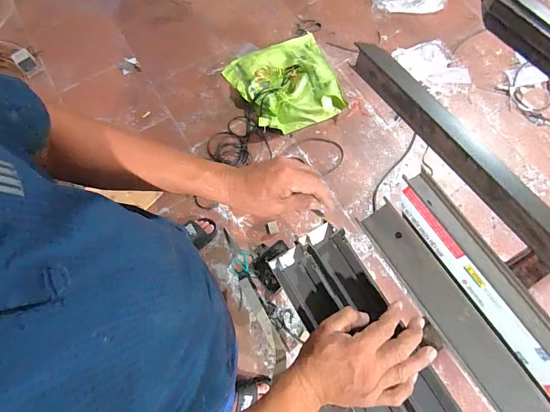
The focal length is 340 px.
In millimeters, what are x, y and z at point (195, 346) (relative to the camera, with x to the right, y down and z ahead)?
(-88, 156, 373)

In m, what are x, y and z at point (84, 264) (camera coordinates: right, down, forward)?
(-0.154, 0.047, 0.274)

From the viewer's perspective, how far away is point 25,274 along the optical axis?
23.0cm

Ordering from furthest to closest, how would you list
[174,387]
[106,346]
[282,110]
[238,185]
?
[282,110]
[238,185]
[174,387]
[106,346]

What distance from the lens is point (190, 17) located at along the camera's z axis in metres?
1.771

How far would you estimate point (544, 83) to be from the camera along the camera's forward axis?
159.6cm

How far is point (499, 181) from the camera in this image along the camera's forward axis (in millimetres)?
499

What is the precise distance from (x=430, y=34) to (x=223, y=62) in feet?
3.407

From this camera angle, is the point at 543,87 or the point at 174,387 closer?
the point at 174,387

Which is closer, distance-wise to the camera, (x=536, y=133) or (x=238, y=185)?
(x=238, y=185)

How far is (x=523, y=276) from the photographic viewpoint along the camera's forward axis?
1.642 ft

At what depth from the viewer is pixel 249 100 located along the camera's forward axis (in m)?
1.518

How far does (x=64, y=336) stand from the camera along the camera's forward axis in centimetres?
23.2

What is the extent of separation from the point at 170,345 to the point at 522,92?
1.898 m

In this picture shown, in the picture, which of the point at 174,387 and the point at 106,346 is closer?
the point at 106,346

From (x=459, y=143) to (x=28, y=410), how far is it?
0.579 meters

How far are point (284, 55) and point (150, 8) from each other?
31.26 inches

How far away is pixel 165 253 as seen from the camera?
1.203 feet

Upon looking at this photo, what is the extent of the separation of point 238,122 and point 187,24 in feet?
2.253

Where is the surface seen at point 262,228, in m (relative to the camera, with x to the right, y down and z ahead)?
(-0.050, 0.090, 1.382)

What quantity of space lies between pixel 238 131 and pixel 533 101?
1.371 metres

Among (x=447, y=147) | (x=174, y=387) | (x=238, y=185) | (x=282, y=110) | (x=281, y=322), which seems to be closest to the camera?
(x=174, y=387)

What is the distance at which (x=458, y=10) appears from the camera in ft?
5.634
